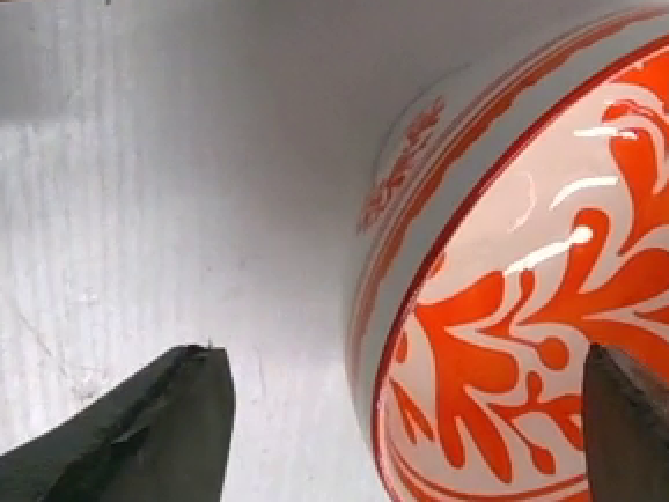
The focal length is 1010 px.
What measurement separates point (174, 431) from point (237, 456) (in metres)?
0.13

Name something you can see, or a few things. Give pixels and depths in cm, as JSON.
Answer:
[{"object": "bowl", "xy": [623, 260], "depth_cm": 22.4}]

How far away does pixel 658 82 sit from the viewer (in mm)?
190

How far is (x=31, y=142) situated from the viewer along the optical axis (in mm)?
174

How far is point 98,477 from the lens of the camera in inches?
3.72

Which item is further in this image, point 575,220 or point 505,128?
point 575,220

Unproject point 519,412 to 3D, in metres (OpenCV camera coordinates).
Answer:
(0.041, 0.036, 0.219)

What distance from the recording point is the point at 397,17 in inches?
7.65

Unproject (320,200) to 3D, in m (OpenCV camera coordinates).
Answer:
(-0.002, -0.011, 0.211)

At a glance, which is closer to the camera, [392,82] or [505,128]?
[505,128]

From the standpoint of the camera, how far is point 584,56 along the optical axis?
15.6cm

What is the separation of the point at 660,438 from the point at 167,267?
0.399 feet

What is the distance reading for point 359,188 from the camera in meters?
0.21

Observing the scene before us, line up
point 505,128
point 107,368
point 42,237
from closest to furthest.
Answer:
1. point 505,128
2. point 42,237
3. point 107,368

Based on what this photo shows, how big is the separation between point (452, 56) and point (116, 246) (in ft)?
0.25

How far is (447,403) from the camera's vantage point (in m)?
0.21

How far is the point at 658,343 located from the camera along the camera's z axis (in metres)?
0.23
